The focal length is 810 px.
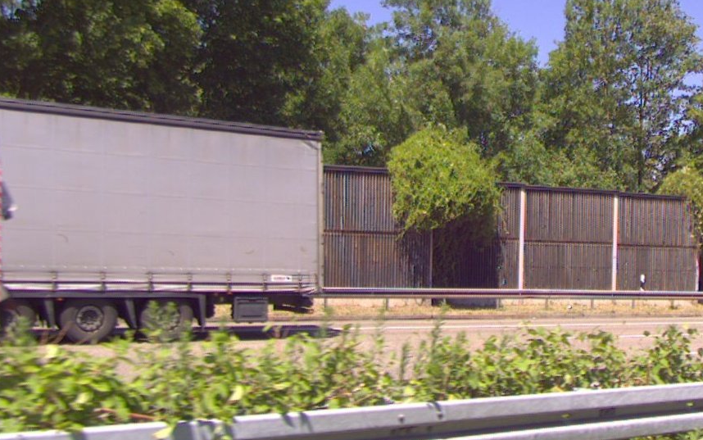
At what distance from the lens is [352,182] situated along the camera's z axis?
1690 centimetres

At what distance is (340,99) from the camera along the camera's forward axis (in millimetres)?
28675

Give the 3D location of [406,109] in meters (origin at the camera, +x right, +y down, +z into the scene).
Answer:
(2.09, -3.89, 29.90)

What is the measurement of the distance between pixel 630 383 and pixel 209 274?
15.3 ft

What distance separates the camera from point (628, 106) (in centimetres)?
3292

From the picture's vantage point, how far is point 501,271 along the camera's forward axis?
28.7 meters

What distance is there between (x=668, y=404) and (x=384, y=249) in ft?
40.1

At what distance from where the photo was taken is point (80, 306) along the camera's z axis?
7647 mm

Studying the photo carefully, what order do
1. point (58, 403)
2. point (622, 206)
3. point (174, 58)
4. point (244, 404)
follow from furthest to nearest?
point (622, 206) > point (174, 58) > point (244, 404) > point (58, 403)

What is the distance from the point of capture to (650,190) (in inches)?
1180

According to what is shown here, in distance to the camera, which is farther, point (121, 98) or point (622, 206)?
point (622, 206)

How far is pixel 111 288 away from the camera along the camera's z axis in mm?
7744

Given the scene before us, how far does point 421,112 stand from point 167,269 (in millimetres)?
22875

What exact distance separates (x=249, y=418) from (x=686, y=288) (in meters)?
28.6

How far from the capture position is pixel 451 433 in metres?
4.14

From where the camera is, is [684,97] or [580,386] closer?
[580,386]

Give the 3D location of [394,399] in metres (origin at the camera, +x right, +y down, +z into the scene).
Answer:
(0.22, 0.88, 4.06)

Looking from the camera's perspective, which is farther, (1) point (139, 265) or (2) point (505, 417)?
(1) point (139, 265)

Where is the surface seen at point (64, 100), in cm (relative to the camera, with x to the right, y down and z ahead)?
(-250, -100, 763)

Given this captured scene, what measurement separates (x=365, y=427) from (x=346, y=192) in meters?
13.0

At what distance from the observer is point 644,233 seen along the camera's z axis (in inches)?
1193

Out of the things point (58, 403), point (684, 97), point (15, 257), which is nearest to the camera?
point (58, 403)

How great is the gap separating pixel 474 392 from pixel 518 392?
35 centimetres
